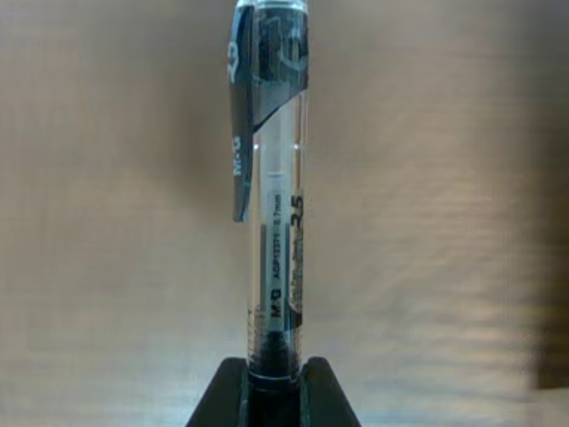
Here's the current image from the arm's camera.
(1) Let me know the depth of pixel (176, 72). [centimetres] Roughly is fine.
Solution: about 24 centimetres
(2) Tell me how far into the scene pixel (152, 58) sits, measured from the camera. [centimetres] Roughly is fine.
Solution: about 24 centimetres
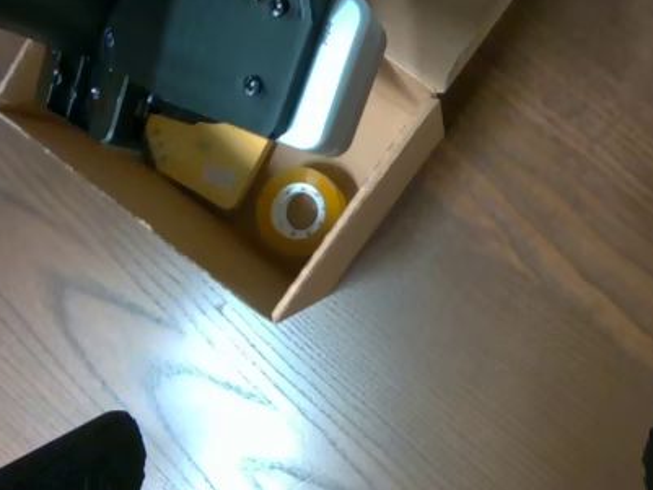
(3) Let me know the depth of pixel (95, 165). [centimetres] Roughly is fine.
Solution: about 31 centimetres
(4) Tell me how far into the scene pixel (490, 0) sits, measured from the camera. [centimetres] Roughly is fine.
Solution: about 22 centimetres
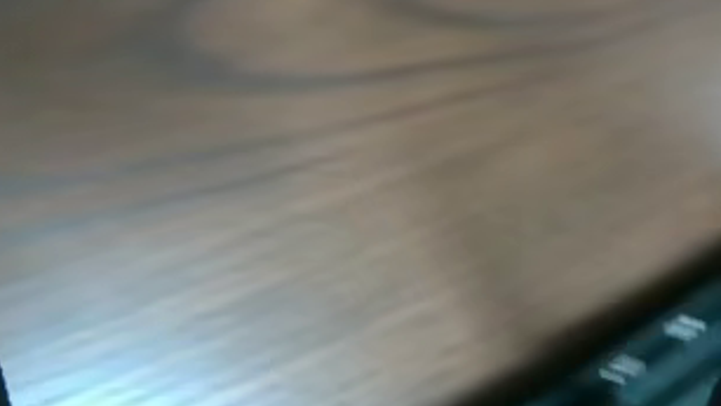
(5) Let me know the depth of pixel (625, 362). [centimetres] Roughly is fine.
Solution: about 32 centimetres
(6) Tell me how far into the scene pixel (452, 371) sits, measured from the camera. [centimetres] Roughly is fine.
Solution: about 30 centimetres
